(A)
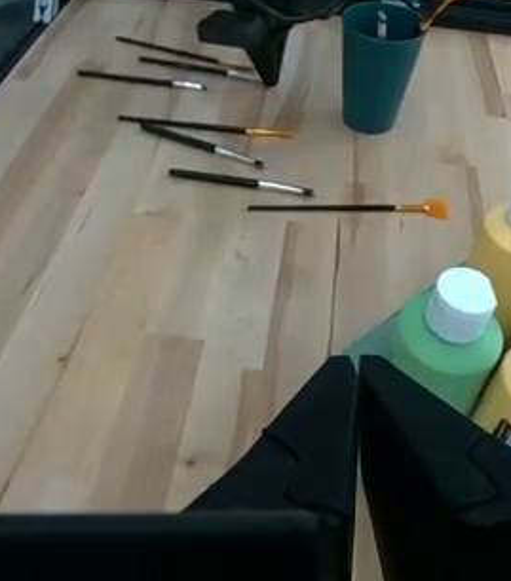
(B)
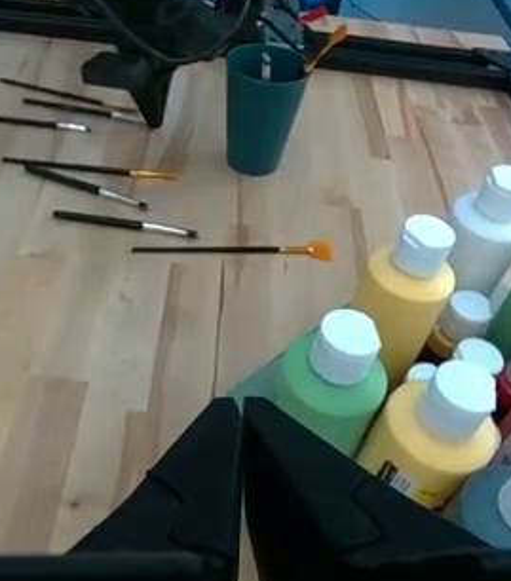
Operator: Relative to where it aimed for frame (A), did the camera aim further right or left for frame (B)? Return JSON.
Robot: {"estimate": "right"}
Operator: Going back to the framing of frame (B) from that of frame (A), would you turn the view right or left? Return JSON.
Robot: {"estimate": "right"}
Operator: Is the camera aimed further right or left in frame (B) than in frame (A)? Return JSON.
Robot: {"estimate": "right"}
